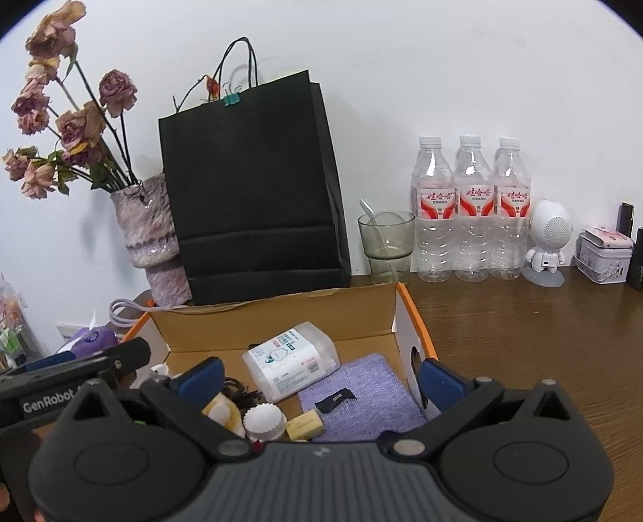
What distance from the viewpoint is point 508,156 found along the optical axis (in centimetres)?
34.9

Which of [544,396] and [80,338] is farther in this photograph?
[80,338]

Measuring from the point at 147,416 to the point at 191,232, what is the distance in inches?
15.56

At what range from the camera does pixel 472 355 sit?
29.9 cm

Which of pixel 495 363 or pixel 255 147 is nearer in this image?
pixel 495 363

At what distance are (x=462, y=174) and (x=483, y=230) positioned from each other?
0.293ft

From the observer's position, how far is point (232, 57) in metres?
0.371

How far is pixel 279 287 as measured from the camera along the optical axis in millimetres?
431

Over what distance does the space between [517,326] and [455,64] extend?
393 mm

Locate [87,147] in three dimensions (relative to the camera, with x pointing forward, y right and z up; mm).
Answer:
(289, -337, 202)

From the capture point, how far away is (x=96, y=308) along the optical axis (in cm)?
74.8

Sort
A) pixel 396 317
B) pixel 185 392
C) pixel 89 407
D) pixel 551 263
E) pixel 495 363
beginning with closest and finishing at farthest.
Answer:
pixel 89 407 → pixel 185 392 → pixel 495 363 → pixel 396 317 → pixel 551 263

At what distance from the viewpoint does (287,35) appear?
0.343m

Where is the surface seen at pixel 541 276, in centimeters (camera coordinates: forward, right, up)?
(39.6, 35.8, 2.1)

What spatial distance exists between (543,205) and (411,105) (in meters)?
0.258

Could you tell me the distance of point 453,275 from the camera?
17.95 inches

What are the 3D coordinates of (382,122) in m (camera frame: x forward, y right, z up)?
(0.398, 0.090, 0.254)

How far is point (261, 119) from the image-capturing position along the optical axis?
331 mm

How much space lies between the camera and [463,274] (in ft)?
1.459

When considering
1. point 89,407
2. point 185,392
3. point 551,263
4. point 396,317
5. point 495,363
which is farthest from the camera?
point 551,263

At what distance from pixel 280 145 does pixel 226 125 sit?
88 millimetres

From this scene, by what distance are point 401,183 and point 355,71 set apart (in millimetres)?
196

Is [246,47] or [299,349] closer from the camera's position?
[299,349]
